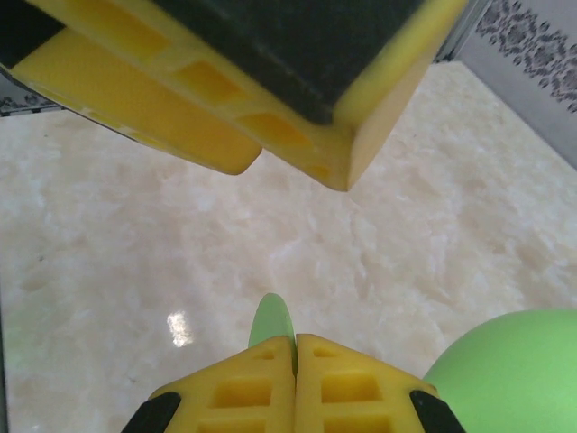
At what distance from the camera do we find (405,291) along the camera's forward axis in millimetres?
348

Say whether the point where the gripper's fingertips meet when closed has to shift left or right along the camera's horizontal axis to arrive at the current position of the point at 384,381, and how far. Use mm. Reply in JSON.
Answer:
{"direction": "right", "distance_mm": 18}

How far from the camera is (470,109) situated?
1.814ft

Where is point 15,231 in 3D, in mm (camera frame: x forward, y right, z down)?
(305, -238, 10)

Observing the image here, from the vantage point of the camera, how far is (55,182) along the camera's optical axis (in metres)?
0.340

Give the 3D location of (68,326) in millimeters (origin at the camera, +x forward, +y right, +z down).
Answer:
(272, -170, 82)

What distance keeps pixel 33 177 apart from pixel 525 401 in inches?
15.94

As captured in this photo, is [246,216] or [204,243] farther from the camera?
[246,216]

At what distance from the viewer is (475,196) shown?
0.444 m

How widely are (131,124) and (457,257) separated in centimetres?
37.5

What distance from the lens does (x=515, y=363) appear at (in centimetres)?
11.8

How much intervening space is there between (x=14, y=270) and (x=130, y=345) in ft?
0.384

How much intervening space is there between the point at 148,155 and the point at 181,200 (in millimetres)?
70

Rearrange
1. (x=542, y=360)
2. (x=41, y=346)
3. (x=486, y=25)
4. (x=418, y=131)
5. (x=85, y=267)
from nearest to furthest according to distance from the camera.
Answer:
1. (x=542, y=360)
2. (x=41, y=346)
3. (x=85, y=267)
4. (x=418, y=131)
5. (x=486, y=25)

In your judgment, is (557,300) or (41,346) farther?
(557,300)

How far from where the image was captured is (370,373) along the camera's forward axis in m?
0.070

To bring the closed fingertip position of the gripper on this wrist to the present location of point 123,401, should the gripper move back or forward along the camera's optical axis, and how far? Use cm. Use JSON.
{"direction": "forward", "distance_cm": 15.8}

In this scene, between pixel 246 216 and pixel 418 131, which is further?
pixel 418 131

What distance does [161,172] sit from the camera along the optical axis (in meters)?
0.370

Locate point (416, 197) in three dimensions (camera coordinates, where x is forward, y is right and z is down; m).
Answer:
(0.423, 0.152, -0.028)

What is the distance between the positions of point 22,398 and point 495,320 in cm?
29.6

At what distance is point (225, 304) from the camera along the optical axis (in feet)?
1.005

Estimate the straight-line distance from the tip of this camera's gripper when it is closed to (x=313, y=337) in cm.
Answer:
1.0

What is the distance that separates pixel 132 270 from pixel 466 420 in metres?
0.274

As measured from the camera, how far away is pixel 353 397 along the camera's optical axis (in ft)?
0.237

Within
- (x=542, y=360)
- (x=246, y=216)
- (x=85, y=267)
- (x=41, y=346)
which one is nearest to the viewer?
(x=542, y=360)

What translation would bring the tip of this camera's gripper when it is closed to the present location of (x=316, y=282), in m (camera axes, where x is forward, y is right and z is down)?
(0.241, 0.026, 0.023)
